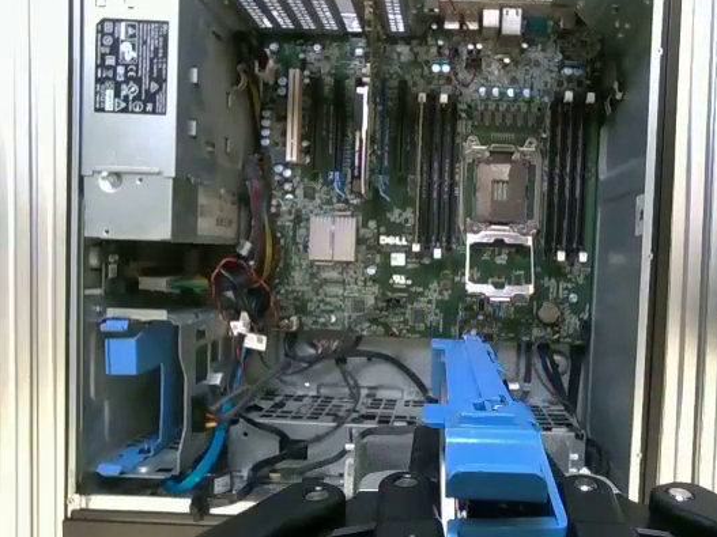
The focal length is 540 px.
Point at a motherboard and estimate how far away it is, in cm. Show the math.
Pixel: (430, 161)
Endpoints: (271, 181), (595, 187)
Span in pixels = sqrt((595 - 271)^2 + (187 - 181)^2) = 324 px
Physical span ≈ 31.0 cm
Depth = focal length * physical span / span in pixels = 540 * 31.0 / 324 = 51.7 cm
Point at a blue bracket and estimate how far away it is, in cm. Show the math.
Pixel: (494, 446)
Endpoints: (445, 473), (546, 454)
Span in pixels = sqrt((546 - 445)^2 + (473 - 454)^2) = 103 px
Physical span ≈ 2.1 cm
Depth = focal length * physical span / span in pixels = 540 * 2.1 / 103 = 11.0 cm
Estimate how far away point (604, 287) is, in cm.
48.4
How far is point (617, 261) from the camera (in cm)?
44.5
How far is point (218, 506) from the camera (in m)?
0.388
